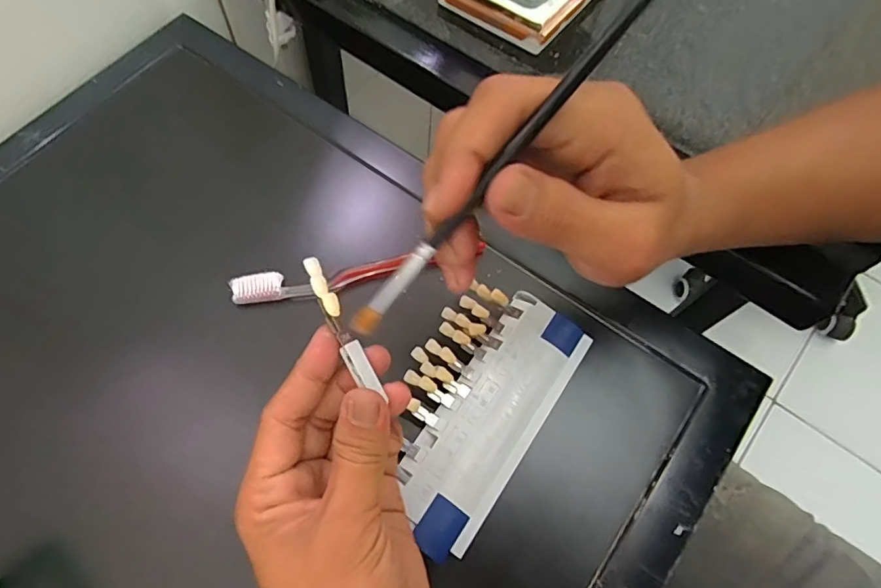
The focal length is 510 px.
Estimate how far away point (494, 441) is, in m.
0.320
